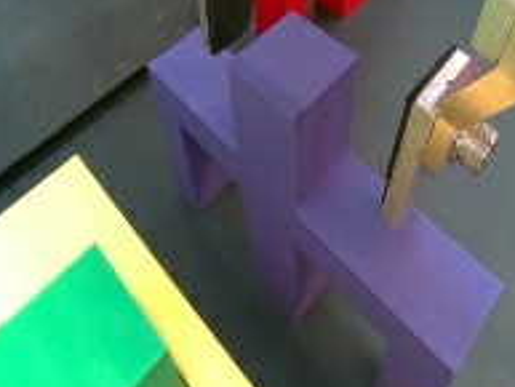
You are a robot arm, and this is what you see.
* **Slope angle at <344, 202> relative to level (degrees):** 1°
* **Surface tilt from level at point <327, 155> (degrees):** 90°
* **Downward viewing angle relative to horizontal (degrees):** 50°
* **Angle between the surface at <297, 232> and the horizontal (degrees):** 88°
